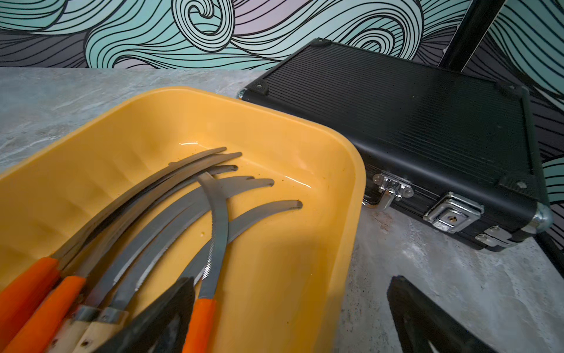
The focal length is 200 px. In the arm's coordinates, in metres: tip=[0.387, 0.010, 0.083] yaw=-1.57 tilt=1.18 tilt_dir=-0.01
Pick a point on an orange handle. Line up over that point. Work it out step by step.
Orange handle: at (200, 326)
Spot straight below the gripper: (285, 313)
Error right in the picture ≈ -0.061 m
Error up in the picture ≈ -0.008 m
Picture right, in the arm's axes = (cos(yaw), sin(yaw)) = (cos(-1.57), sin(-1.57)) = (0.001, -1.000)
Picture up, in the arm's axes = (-sin(yaw), cos(yaw)) = (1.000, 0.001)
Move = error right * picture right + error up * picture up = -0.061 * (0.001, -1.000) + (-0.008) * (1.000, 0.001) = (-0.008, 0.061) m
New position = tip + move = (0.387, 0.010) + (-0.008, 0.061) = (0.379, 0.071) m
Length of the move = sqrt((-0.008)^2 + 0.061^2) = 0.062 m
Lined up before the move (within 0.02 m)? 0.062 >= 0.02, so no
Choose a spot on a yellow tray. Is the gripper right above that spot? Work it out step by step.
Yellow tray: at (279, 296)
Spot straight below the gripper: (285, 313)
Error right in the picture ≈ -0.006 m
Error up in the picture ≈ 0.012 m
Picture right, in the arm's axes = (cos(yaw), sin(yaw)) = (cos(-1.57), sin(-1.57)) = (0.001, -1.000)
Picture up, in the arm's axes = (-sin(yaw), cos(yaw)) = (1.000, 0.001)
Move = error right * picture right + error up * picture up = -0.006 * (0.001, -1.000) + 0.012 * (1.000, 0.001) = (0.012, 0.006) m
New position = tip + move = (0.387, 0.010) + (0.012, 0.006) = (0.399, 0.016) m
Length of the move = sqrt(0.012^2 + 0.006^2) = 0.013 m
Lined up (within 0.02 m)? 0.013 < 0.02, so yes
